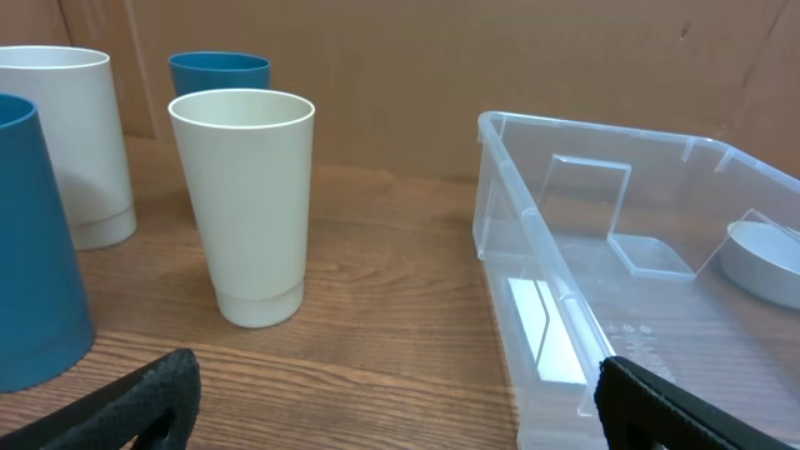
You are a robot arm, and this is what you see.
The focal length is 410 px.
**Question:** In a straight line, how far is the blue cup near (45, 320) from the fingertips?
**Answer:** 26.9 centimeters

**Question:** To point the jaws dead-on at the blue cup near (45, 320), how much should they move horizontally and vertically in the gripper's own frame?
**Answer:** left: 22.0 centimeters, down: 9.0 centimeters

